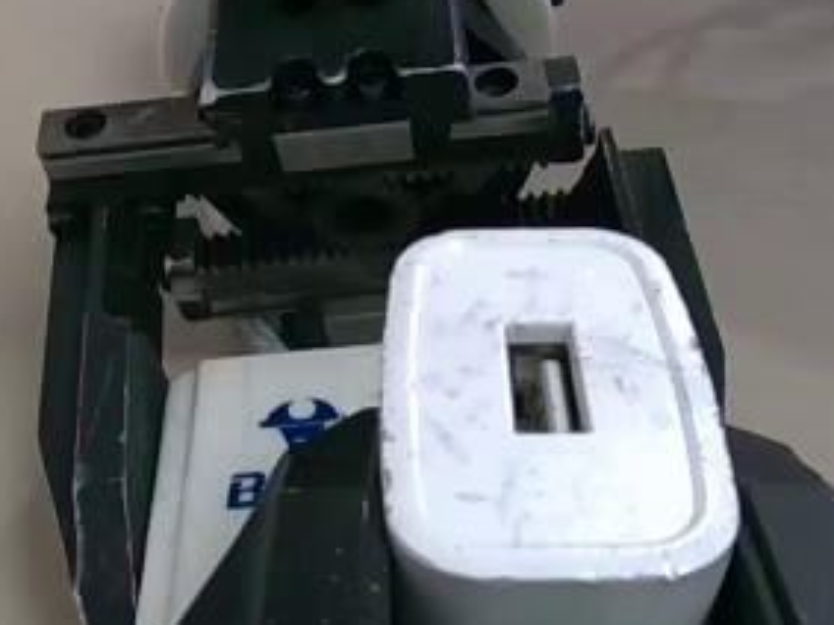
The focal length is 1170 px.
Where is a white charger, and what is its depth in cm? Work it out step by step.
Location: (555, 440)
Endpoints: (401, 588), (719, 576)
Span in pixels = sqrt((719 - 401)^2 + (588 - 576)^2) = 318 px
Actual span ≈ 2.0 cm
Depth = focal length * actual span / span in pixels = 1170 * 2.0 / 318 = 7.4 cm
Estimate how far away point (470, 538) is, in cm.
7.4
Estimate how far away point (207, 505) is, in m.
0.14
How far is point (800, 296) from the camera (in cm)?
21.9
